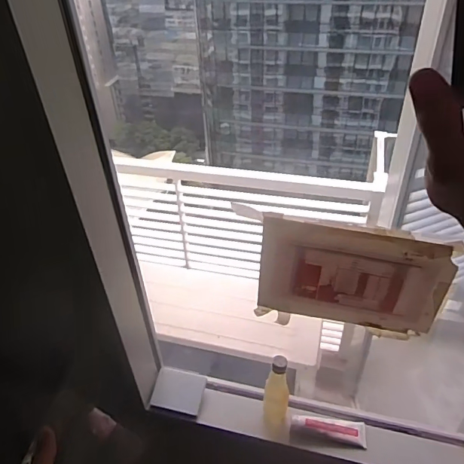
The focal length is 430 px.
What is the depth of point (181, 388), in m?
1.02
